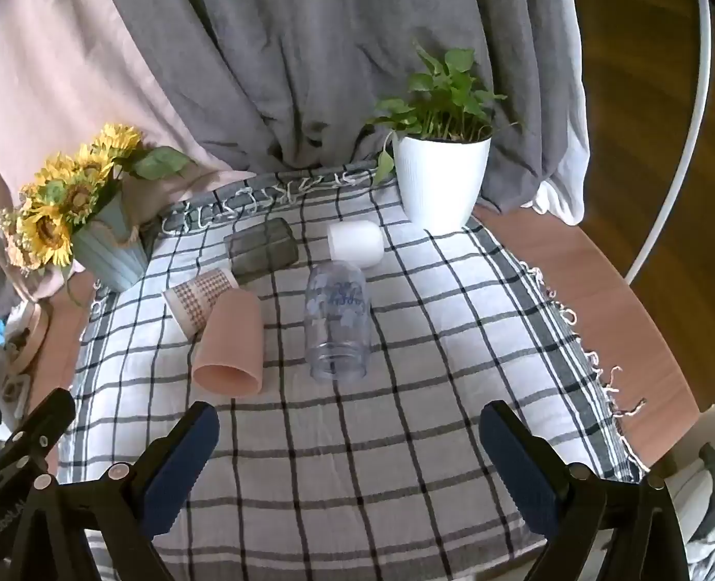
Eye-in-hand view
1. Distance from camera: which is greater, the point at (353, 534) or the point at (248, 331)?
point at (248, 331)
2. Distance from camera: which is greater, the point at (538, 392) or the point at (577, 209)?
point at (577, 209)
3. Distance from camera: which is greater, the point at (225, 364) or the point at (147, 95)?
point at (147, 95)
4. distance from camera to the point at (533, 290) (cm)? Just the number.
37.0
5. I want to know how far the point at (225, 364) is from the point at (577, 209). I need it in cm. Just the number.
58.7
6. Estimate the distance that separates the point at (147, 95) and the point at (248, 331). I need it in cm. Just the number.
47.4
